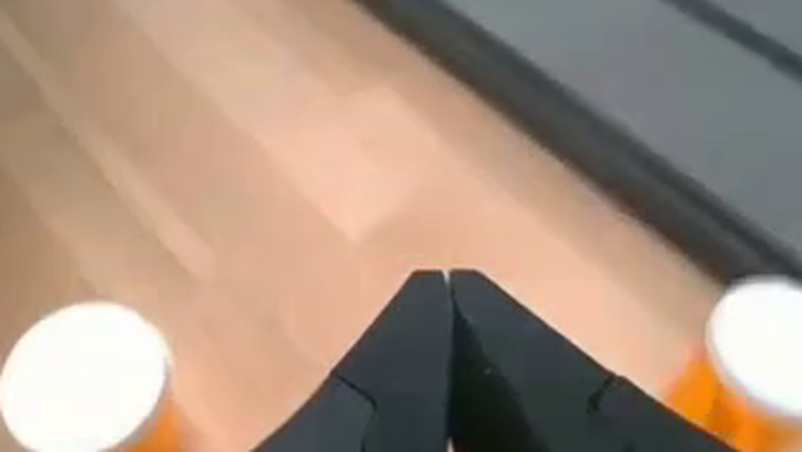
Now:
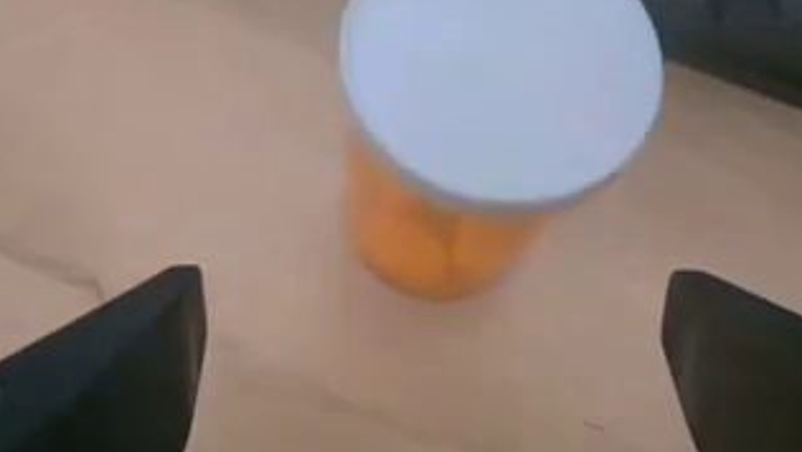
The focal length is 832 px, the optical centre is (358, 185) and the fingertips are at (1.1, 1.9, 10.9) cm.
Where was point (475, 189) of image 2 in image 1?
[767, 399]
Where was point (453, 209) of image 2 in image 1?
[744, 413]
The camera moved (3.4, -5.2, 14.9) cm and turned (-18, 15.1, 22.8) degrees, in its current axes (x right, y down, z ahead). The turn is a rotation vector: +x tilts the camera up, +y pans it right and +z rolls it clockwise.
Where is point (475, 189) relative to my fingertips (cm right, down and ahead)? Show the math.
Match in image 1: (767, 399)
Lens distortion: small
Without the rotation = (767, 399) rotated by (18, -15.1, -22.8) degrees = (519, 14)
Shift in y = 14 - 189 = -175 px
Pixels from centre = 14 - 185 = -171 px
Depth = (focal length * move down - pixels from centre * move ahead) / shift = (832 * (-5.2) - (-171) * 14.9) / (-175) = (-4326.4 - (-2547.9)) / (-175) = -1778.5 / (-175) = 10.2 cm
Right of the camera = (x - centre x) * depth / focal length = (475 - 358) * 10.2 / 832 = 1.4 cm
Down from the camera = (y - centre y) * depth / focal length = (189 - 185) * 10.2 / 832 = 0.0 cm
From the fingertips = (right, down, depth) - fingertips = (1.4, 0.0, 10.2) - (1.1, 1.9, 10.9) = (0.3, -1.9, -0.7) cm
Between the fingers? no
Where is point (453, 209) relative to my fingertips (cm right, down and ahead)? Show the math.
Match in image 1: (744, 413)
Lens distortion: small
Without the rotation = (744, 413) rotated by (18, -15.1, -22.8) degrees = (505, 34)
Shift in y = 34 - 209 = -175 px
Pixels from centre = 34 - 185 = -151 px
Depth = (focal length * move down - pixels from centre * move ahead) / shift = (832 * (-5.2) - (-151) * 14.9) / (-175) = (-4326.4 - (-2249.9)) / (-175) = -2076.5 / (-175) = 11.9 cm
Right of the camera = (x - centre x) * depth / focal length = (453 - 358) * 11.9 / 832 = 1.4 cm
Down from the camera = (y - centre y) * depth / focal length = (209 - 185) * 11.9 / 832 = 0.3 cm
From the fingertips = (right, down, depth) - fingertips = (1.4, 0.3, 11.9) - (1.1, 1.9, 10.9) = (0.3, -1.6, 1.0) cm
Between the fingers? maybe
